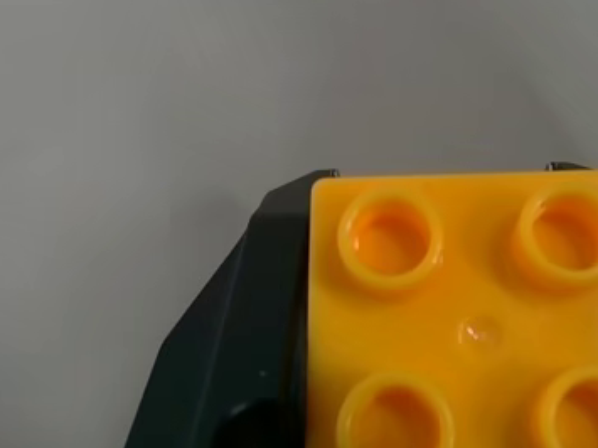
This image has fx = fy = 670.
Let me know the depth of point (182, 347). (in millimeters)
67 mm
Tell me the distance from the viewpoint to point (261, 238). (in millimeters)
76 mm
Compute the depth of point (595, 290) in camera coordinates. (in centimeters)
6.4 cm
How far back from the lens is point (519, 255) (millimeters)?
65 mm
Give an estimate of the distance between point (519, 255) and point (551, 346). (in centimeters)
0.9 cm
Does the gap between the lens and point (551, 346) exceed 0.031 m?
Yes
